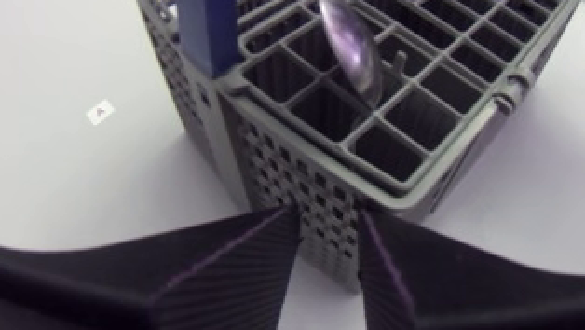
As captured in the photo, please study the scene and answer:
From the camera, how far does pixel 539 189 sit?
0.23 meters

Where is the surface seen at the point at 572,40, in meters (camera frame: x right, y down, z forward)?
(0.240, -0.102, 0.293)

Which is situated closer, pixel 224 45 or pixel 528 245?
pixel 224 45

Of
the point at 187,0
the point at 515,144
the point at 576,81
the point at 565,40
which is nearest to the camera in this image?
the point at 187,0

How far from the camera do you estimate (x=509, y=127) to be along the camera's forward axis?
251mm

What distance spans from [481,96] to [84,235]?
217 mm

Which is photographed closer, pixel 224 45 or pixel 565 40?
pixel 224 45

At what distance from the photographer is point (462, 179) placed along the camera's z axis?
23.4 cm

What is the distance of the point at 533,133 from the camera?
0.25 meters

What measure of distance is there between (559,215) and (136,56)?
0.31 m

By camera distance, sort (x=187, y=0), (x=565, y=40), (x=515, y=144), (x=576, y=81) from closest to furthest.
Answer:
(x=187, y=0) < (x=515, y=144) < (x=576, y=81) < (x=565, y=40)

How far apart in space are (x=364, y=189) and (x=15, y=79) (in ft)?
1.03

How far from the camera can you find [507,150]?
0.797 ft

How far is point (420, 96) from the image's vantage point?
11.4 centimetres

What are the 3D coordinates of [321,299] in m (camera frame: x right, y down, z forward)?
(0.013, 0.068, 0.205)

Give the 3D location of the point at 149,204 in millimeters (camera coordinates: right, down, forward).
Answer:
(-82, 24, 233)

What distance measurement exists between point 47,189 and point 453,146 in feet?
0.79

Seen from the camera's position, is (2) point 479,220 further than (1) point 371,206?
Yes

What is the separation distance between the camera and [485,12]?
14.3 cm

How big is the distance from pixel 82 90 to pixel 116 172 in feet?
0.26

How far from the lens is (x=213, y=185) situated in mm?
238

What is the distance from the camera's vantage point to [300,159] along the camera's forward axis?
4.24 inches

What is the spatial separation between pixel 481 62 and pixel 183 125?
0.574 feet
